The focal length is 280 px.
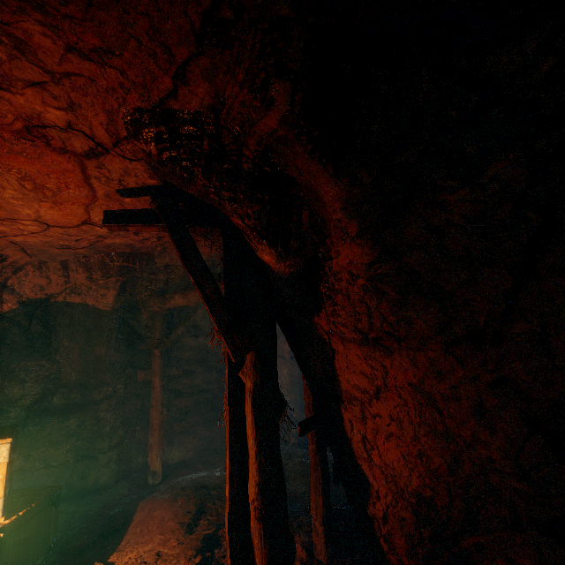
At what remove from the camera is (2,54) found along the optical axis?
1727 mm

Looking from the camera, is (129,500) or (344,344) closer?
(344,344)

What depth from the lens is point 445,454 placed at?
204cm

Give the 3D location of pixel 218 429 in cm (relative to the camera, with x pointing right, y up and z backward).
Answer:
(-177, -408, -783)

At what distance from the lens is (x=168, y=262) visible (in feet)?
19.1

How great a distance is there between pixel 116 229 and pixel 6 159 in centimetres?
99

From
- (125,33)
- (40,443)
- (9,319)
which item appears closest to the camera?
(125,33)

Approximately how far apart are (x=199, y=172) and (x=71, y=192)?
1.66 m

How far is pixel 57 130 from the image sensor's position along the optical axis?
7.63ft

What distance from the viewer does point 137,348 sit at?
6.45 meters

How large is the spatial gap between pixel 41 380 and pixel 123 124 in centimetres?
531

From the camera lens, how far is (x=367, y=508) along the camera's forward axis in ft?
8.04

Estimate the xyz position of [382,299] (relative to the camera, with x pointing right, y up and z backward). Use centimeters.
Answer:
(83, -14, -235)

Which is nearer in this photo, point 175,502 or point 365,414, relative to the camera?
point 365,414

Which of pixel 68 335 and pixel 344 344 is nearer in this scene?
pixel 344 344

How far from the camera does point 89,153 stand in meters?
2.55

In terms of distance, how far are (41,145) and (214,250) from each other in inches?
114

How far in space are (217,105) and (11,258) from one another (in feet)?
16.4

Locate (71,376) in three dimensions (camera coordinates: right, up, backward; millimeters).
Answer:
(-4230, -1881, -5652)

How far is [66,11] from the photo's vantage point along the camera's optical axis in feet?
4.90

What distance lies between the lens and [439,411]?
207cm

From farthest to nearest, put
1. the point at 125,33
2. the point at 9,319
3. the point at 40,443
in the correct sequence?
the point at 40,443 → the point at 9,319 → the point at 125,33

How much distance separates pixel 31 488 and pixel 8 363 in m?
2.10
